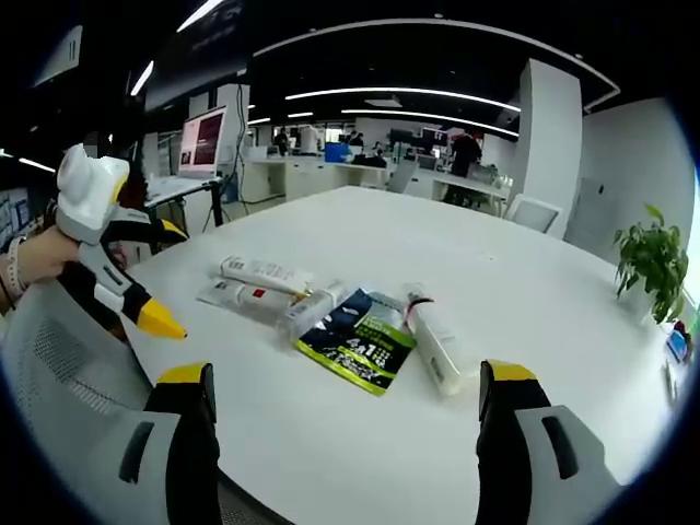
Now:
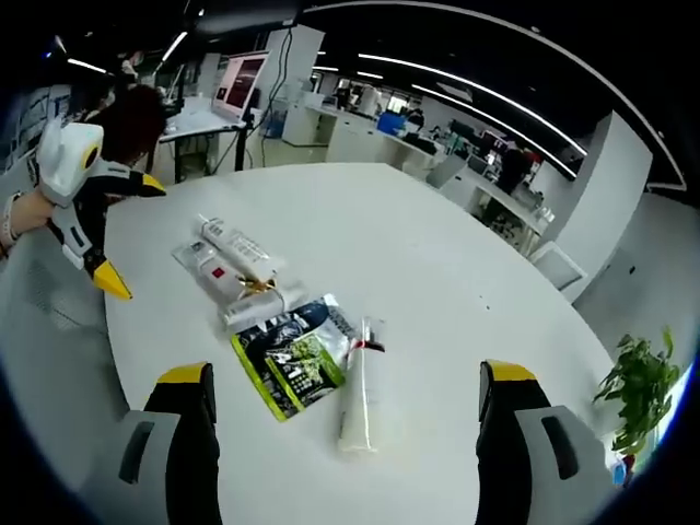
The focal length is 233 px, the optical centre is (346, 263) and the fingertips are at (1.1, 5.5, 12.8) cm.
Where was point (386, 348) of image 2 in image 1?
[434, 299]
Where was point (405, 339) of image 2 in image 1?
[441, 298]
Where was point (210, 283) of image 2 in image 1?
[254, 306]
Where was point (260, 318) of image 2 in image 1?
[318, 317]
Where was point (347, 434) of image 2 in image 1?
[445, 371]
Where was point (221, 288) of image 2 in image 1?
[267, 304]
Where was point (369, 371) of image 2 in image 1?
[431, 319]
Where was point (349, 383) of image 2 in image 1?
[421, 338]
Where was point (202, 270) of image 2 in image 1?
[241, 298]
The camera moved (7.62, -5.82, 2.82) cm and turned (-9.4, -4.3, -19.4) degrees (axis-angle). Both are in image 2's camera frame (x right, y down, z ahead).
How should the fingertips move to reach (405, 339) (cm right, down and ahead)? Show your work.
Match in image 1: (441, 298)
Lens distortion: small
Without the rotation = (441, 298) rotated by (9.4, 4.3, 19.4) degrees = (448, 293)
Parallax in y = 293 − 339 = -46 px
Pixels from centre = 293 − 263 = 30 px
Depth = (focal length × move down − pixels from centre × move ahead) ÷ parallax = (233 × (-5.82) − 30 × 2.82) ÷ (-46) = (-1356.06 − 84.6) ÷ (-46) = -1440.66 ÷ (-46) = 31.3 cm
Right of the camera ≈ 8.5 cm
Down from the camera ≈ 10.9 cm
Offset = (right, down, depth) − fingertips = (8.5, 10.9, 31.3) − (1.1, 5.5, 12.8) = (7.4, 5.4, 18.5) cm
Between the fingers? no
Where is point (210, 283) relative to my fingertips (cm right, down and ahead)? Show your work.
Match in image 1: (254, 306)
Lens distortion: too large to triangulate
Depth ≈ 26.9 cm
Right of the camera ≈ -17.9 cm
Down from the camera ≈ 2.7 cm
Offset = (right, down, depth) − fingertips = (-17.9, 2.7, 26.9) − (1.1, 5.5, 12.8) = (-19.0, -2.8, 14.1) cm
Between the fingers? no
